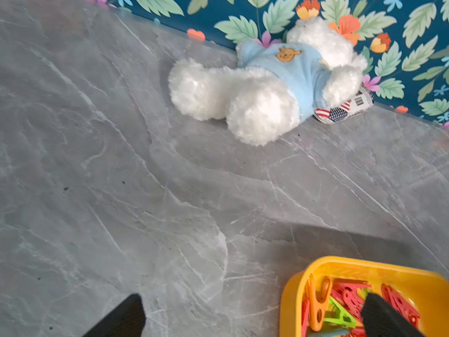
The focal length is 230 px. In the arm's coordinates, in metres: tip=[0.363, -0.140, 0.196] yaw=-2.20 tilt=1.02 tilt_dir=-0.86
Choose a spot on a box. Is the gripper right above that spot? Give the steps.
Box: pixel (290, 309)
Going straight down, the gripper lands at: (197, 309)
Offset right in the picture ≈ 0.087 m
Offset up in the picture ≈ 0.000 m
Picture right, in the arm's axes = (cos(yaw), sin(yaw)) = (cos(-2.20), sin(-2.20)) = (-0.589, -0.808)
Picture up, in the arm's axes = (-sin(yaw), cos(yaw)) = (0.808, -0.589)
Move = offset right · picture right + offset up · picture up = 0.087 · (-0.589, -0.808) + 0.000 · (0.808, -0.589) = (-0.051, -0.070) m
Goal = tip + move = (0.363, -0.140) + (-0.051, -0.070) = (0.312, -0.210) m
Length of the move = √((-0.051)² + (-0.070)²) = 0.087 m
Lined up (within 0.02 m)? 0.087 ≥ 0.02, so no
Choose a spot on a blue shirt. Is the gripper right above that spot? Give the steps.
Blue shirt: pixel (304, 74)
Going straight down, the gripper lands at: (197, 309)
Offset right in the picture ≈ 0.095 m
Offset up in the picture ≈ 0.261 m
Picture right, in the arm's axes = (cos(yaw), sin(yaw)) = (cos(-2.20), sin(-2.20)) = (-0.589, -0.808)
Picture up, in the arm's axes = (-sin(yaw), cos(yaw)) = (0.808, -0.589)
Move = offset right · picture right + offset up · picture up = 0.095 · (-0.589, -0.808) + 0.261 · (0.808, -0.589) = (0.155, -0.230) m
Goal = tip + move = (0.363, -0.140) + (0.155, -0.230) = (0.518, -0.370) m
Length of the move = √(0.155² + (-0.230)²) = 0.277 m
Lined up (within 0.02 m)? 0.277 ≥ 0.02, so no
